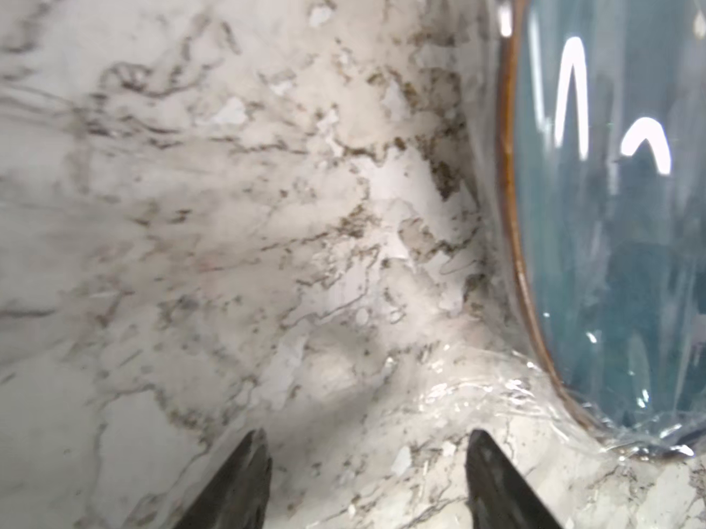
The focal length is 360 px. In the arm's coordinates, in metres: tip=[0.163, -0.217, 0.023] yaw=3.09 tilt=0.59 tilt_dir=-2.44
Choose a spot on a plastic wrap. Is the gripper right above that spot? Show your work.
Plastic wrap: pixel (659, 60)
Going straight down, the gripper lands at: (340, 418)
Error right in the picture ≈ 0.099 m
Error up in the picture ≈ 0.103 m
Picture right, in the arm's axes = (cos(yaw), sin(yaw)) = (cos(3.09), sin(3.09)) = (-0.999, 0.052)
Picture up, in the arm's axes = (-sin(yaw), cos(yaw)) = (-0.052, -0.999)
Move = error right * picture right + error up * picture up = 0.099 * (-0.999, 0.052) + 0.103 * (-0.052, -0.999) = (-0.104, -0.098) m
New position = tip + move = (0.163, -0.217) + (-0.104, -0.098) = (0.059, -0.315) m
Distance to move = sqrt((-0.104)^2 + (-0.098)^2) = 0.143 m
Lined up (within 0.02 m)? 0.143 >= 0.02, so no
